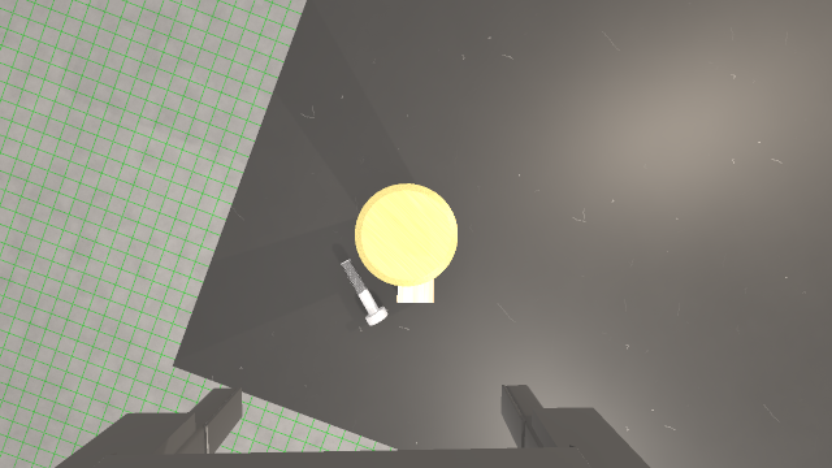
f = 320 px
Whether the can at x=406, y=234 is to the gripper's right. yes
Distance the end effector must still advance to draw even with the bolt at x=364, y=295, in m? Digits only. 0.160
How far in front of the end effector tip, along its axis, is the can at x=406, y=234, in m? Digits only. 0.042
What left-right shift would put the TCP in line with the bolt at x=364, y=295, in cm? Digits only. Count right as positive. -2.2
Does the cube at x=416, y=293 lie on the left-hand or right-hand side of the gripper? right
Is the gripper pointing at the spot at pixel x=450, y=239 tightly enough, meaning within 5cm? no
